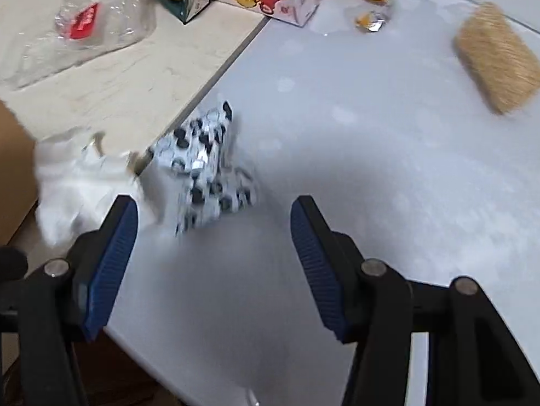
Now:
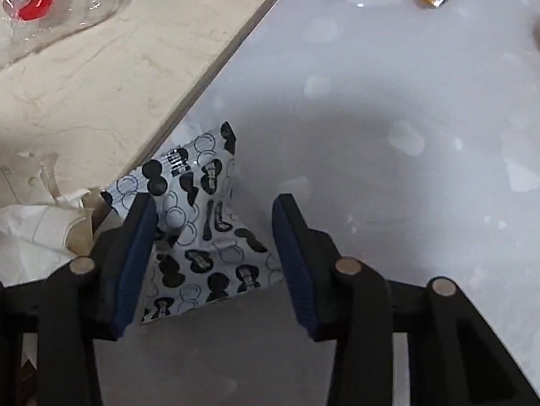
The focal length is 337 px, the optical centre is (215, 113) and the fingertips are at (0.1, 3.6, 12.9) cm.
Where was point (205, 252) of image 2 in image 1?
[218, 181]
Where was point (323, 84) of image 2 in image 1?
[290, 84]
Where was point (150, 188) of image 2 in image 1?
[178, 145]
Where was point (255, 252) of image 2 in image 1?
[248, 181]
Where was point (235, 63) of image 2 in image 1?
[231, 71]
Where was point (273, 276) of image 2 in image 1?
[259, 196]
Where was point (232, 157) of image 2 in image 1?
[230, 123]
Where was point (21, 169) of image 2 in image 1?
[79, 139]
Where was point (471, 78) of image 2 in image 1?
[395, 77]
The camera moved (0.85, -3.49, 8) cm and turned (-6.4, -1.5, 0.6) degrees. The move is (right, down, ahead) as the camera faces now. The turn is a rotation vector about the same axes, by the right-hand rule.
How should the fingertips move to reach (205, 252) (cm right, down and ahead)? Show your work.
In image 1: (218, 181)
Lens distortion: too large to triangulate
Depth ≈ 10.7 cm
Right of the camera ≈ -0.3 cm
Down from the camera ≈ 4.7 cm
From the fingertips = (right, down, depth) - fingertips = (-0.3, 4.7, 10.7) - (0.1, 3.6, 12.9) = (-0.4, 1.1, -2.2) cm
Between the fingers? yes
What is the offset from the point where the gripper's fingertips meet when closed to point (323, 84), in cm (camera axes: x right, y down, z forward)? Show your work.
In image 1: (290, 84)
Lens distortion: small
Without the rotation = (290, 84) rotated by (6.4, 1.5, -0.6) degrees = (300, 44)
Shift in y = 44 - 84 = -40 px
Pixels from centre = 44 - 113 = -69 px
Depth = (focal length · move down - pixels from centre · move ahead) / shift = (337 · (-3.49) - (-69) · 8) / (-40) = (-1176.13 - (-552)) / (-40) = -624.13 / (-40) = 15.6 cm
Right of the camera ≈ 5.2 cm
Down from the camera ≈ -1.4 cm
From the fingertips = (right, down, depth) - fingertips = (5.2, -1.4, 15.6) - (0.1, 3.6, 12.9) = (5.1, -5.0, 2.7) cm
Between the fingers? no
